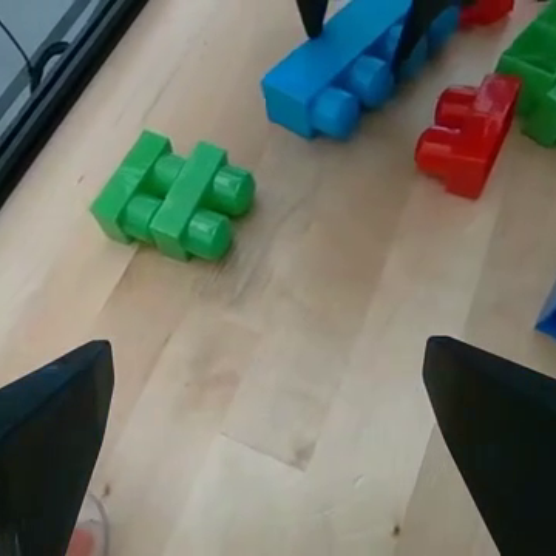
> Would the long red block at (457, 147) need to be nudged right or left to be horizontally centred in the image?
left
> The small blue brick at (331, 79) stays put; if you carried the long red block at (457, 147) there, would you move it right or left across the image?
left
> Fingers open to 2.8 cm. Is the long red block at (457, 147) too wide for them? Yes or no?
yes
